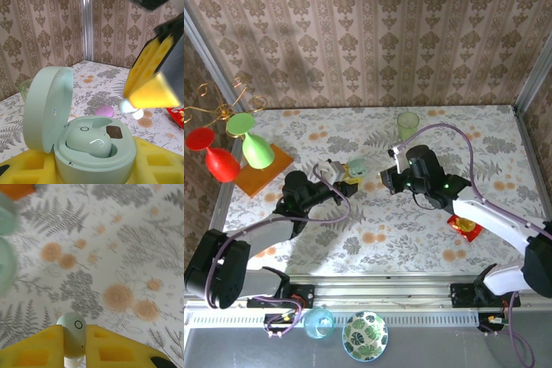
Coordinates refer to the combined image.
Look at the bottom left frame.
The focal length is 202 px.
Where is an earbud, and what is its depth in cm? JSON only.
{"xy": [72, 329], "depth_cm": 9.6}
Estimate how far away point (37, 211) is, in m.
0.434
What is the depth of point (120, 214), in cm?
36.0
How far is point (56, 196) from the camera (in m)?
0.438
